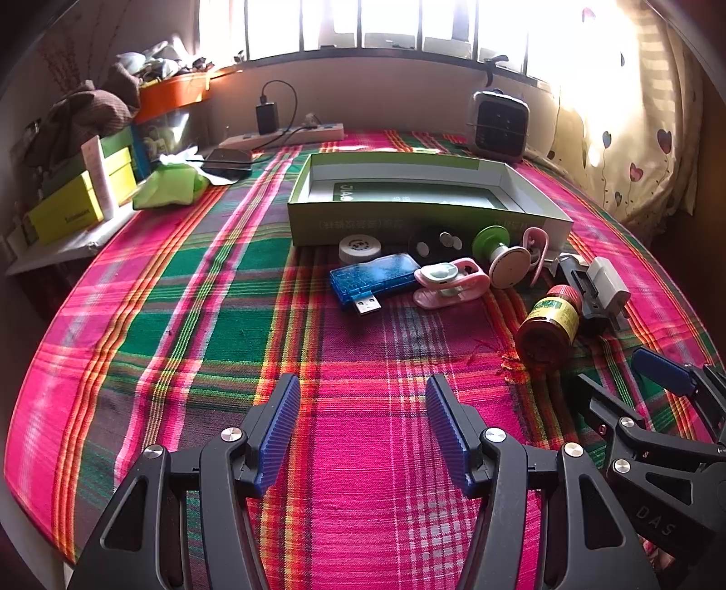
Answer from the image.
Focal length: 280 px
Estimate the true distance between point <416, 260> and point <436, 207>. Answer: Approx. 4.6 cm
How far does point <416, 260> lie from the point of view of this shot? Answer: Approx. 17.3 cm
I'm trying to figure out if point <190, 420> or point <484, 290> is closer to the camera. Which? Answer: Point <190, 420>
